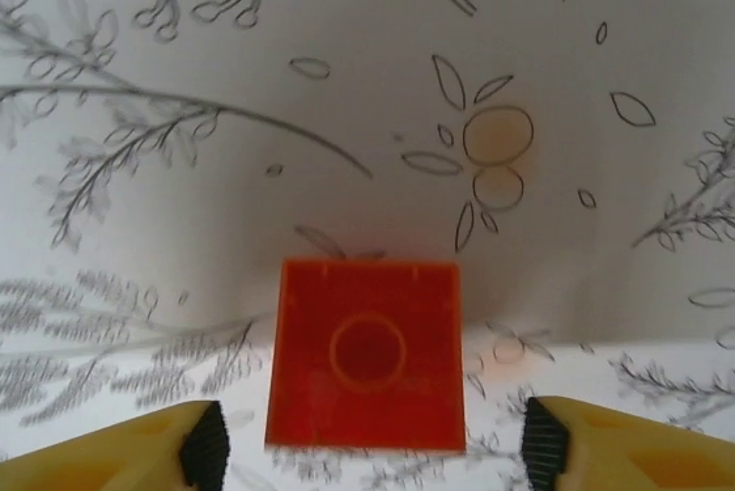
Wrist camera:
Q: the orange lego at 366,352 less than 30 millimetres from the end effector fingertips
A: yes
